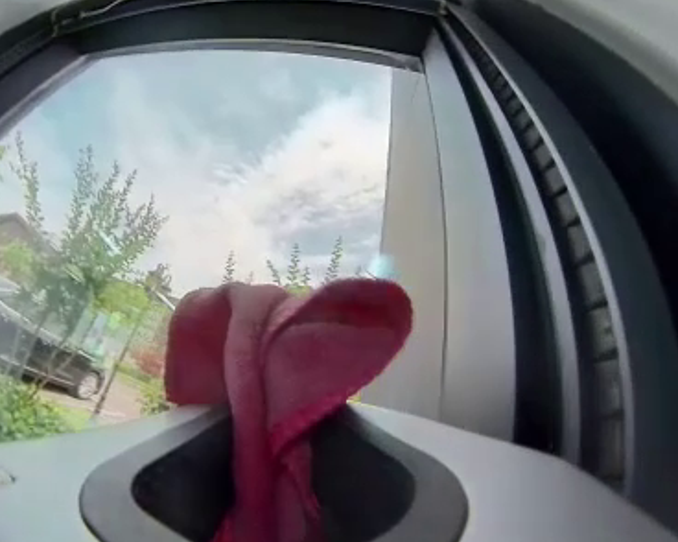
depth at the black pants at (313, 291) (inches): No black pants in view
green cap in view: No
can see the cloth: Yes
